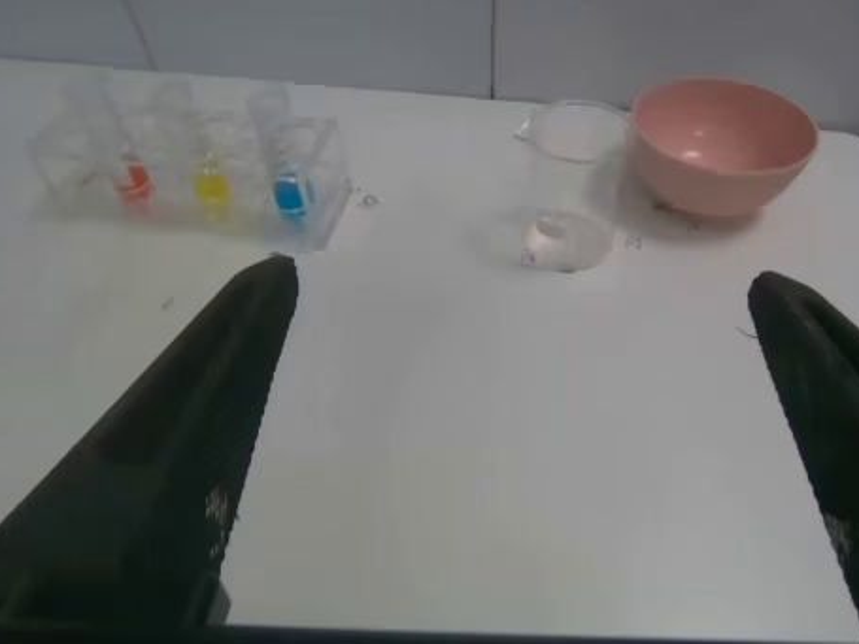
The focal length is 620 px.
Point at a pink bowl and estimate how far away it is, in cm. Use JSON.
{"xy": [725, 140], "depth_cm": 55.8}
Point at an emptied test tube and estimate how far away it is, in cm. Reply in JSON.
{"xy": [125, 169], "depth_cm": 50.6}
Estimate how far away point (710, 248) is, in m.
0.50
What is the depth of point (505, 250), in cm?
50.5
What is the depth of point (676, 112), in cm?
55.6
